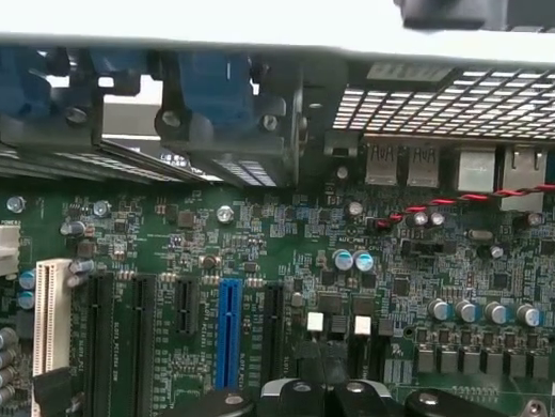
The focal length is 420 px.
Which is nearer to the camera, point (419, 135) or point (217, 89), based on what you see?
point (217, 89)

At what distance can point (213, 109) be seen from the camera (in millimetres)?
80

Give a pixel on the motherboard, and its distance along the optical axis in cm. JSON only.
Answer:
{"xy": [272, 253], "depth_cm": 19.6}

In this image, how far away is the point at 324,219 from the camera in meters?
0.195

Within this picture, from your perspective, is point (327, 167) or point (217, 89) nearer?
point (217, 89)

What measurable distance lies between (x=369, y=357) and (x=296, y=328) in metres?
0.037

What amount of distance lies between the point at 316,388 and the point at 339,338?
0.292ft

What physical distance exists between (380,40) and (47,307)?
194 millimetres

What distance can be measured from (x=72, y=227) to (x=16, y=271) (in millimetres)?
40

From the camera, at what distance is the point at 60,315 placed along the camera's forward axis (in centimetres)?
19.2

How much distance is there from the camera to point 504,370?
18.5cm

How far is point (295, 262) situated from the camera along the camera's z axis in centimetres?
19.6

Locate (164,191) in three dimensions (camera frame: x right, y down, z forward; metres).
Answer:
(-0.053, -0.008, 0.200)

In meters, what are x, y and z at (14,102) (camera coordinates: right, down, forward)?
(-0.050, -0.020, 0.082)

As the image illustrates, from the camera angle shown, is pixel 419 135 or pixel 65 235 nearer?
pixel 419 135

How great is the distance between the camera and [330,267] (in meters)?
0.195

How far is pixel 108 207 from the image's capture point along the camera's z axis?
201mm

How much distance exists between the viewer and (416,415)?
3.64 inches
